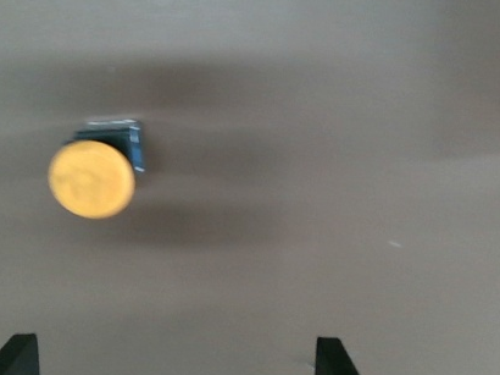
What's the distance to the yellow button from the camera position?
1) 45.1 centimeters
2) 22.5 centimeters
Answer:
2
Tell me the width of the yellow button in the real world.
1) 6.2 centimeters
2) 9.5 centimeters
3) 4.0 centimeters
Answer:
3
